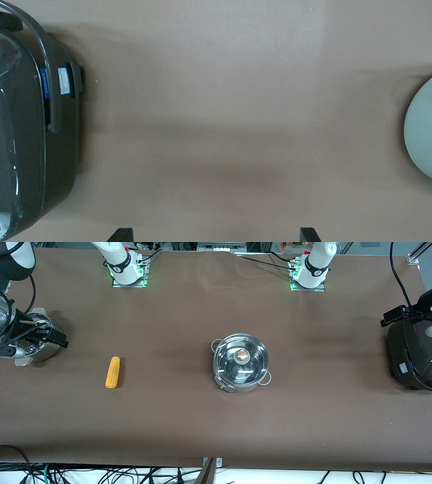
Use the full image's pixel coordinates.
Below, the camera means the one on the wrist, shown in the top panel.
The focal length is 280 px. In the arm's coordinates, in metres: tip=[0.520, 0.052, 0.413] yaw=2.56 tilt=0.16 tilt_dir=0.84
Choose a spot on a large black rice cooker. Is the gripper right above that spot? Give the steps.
Large black rice cooker: at (29, 117)
Going straight down, the gripper lands at: (234, 108)
Offset right in the image ≈ -0.294 m
Offset up in the image ≈ 0.022 m, after correcting for the viewing angle (in raw pixels, the point is below the landing spot)
Image right, in the arm's axes = (cos(yaw), sin(yaw)) = (cos(2.56), sin(2.56)) = (-0.836, 0.549)
Image up, in the arm's axes = (-sin(yaw), cos(yaw)) = (-0.549, -0.836)
Move = offset right × image right + offset up × image up = -0.294 × (-0.836, 0.549) + 0.022 × (-0.549, -0.836) = (0.234, -0.180) m
Target = tip + move = (0.520, 0.052) + (0.234, -0.180) = (0.754, -0.128) m
Length of the move = √(0.234² + (-0.180)²) = 0.295 m
Lined up (within 0.02 m)? 0.295 ≥ 0.02, so no
